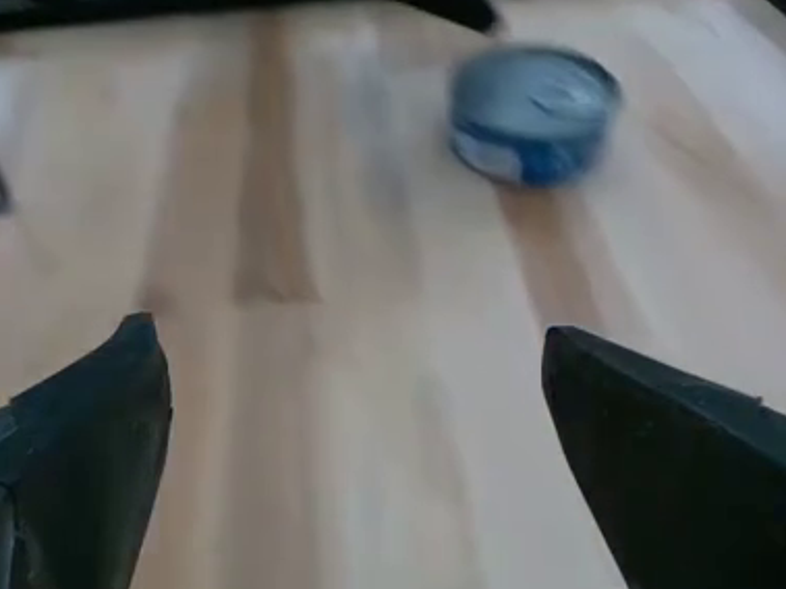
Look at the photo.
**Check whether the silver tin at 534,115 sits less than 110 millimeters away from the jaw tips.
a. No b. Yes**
a. No

